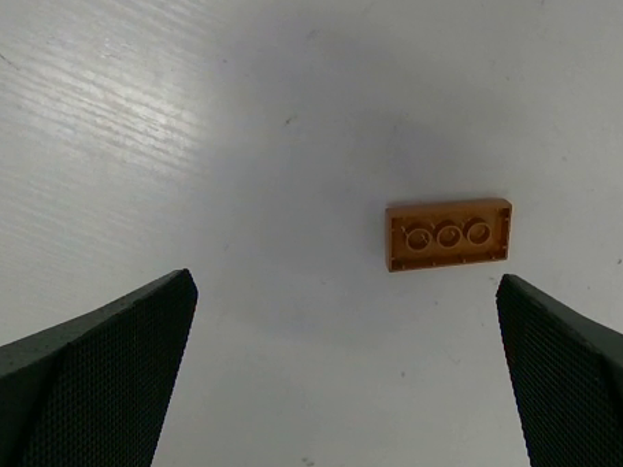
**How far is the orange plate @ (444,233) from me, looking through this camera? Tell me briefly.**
Around 0.275 meters.

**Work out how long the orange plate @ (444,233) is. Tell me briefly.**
Looks like 0.066 meters.

